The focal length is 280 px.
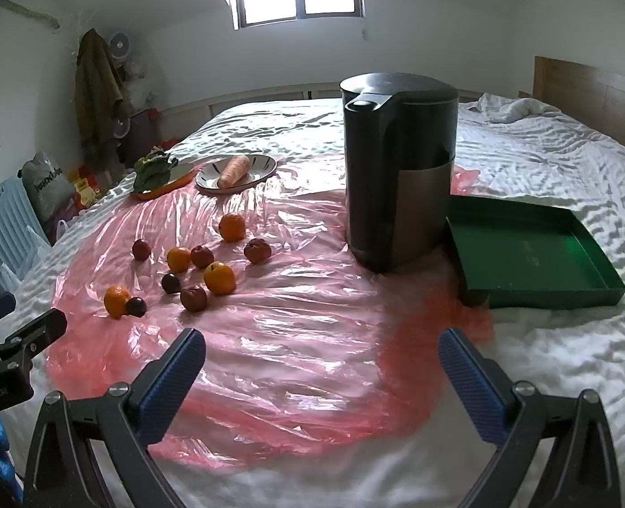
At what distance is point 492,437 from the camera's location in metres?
0.056

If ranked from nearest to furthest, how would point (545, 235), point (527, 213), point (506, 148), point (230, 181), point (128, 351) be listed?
1. point (128, 351)
2. point (545, 235)
3. point (527, 213)
4. point (230, 181)
5. point (506, 148)

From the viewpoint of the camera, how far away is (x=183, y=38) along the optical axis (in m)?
1.491

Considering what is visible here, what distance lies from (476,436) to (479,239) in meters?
0.300

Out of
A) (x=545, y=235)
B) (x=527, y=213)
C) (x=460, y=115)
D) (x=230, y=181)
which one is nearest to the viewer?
(x=545, y=235)

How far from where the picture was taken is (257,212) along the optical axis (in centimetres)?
45.2

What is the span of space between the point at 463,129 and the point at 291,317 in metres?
0.935

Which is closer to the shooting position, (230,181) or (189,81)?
(230,181)

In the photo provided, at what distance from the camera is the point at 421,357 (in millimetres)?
221

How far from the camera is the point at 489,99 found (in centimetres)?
106.6

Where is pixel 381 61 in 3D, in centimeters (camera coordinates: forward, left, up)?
(157.3, -48.1, 136.3)

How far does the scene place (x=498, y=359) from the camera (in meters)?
0.203

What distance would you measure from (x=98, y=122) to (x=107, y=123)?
0.239 ft

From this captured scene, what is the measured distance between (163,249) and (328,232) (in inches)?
10.41

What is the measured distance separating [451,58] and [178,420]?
7.528 feet

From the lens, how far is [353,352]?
0.234 metres

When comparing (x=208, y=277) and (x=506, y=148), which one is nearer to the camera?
(x=208, y=277)

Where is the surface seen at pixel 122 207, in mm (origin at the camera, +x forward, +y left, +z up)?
(539, 450, 108)

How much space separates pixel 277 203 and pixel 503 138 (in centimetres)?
84.2

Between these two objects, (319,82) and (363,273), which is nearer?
(363,273)

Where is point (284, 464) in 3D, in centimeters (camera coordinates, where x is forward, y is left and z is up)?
(15.4, 2.1, -14.9)

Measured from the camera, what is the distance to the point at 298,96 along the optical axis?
182.7 cm

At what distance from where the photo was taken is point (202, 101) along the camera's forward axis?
1858mm
